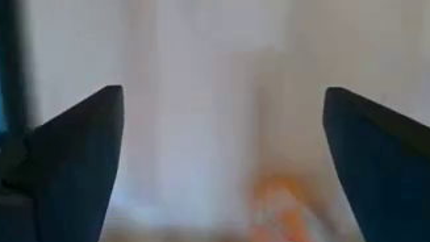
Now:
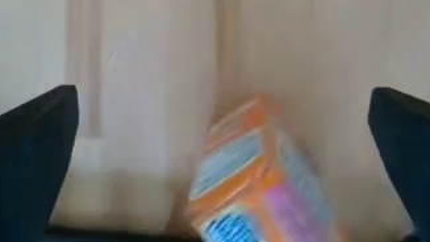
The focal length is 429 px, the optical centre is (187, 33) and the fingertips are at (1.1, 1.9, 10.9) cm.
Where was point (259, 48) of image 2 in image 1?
[287, 138]
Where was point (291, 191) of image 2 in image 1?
out of view
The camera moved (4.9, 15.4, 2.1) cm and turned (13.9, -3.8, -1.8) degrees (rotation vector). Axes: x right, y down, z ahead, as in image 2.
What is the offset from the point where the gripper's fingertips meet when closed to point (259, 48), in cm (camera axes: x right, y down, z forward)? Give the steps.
Same point in image 1: (287, 138)
Lens distortion: small
Without the rotation = (287, 138) rotated by (-13.9, 3.8, 1.8) degrees = (324, 265)
Disparity in y = 265 − 48 = 217 px
Pixels from centre = 265 − 33 = 232 px
Depth = (focal length × move down − pixels from centre × move ahead) ÷ disparity = (429 × 15.4 − 232 × 2.1) ÷ 217 = (6606.6 − 487.2) ÷ 217 = 6119.4 ÷ 217 = 28.2 cm
Right of the camera = (x − centre x) × depth ÷ focal length = (259 − 187) × 28.2 ÷ 429 = 4.7 cm
Down from the camera = (y − centre y) × depth ÷ focal length = (48 − 33) × 28.2 ÷ 429 = 1.0 cm
Offset = (right, down, depth) − fingertips = (4.7, 1.0, 28.2) − (1.1, 1.9, 10.9) = (3.6, -0.9, 17.3) cm
Between the fingers? no
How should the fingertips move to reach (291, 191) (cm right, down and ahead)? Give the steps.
Same point in image 1: out of view, so can't triangulate
Depth ≈ 16.5 cm
Right of the camera = (x − centre x) × depth ÷ focal length = (291 − 187) × 16.5 ÷ 429 = 4.0 cm
Down from the camera = (y − centre y) × depth ÷ focal length = (191 − 33) × 16.5 ÷ 429 = 6.1 cm
Offset = (right, down, depth) − fingertips = (4.0, 6.1, 16.5) − (1.1, 1.9, 10.9) = (2.9, 4.2, 5.6) cm
Between the fingers? no
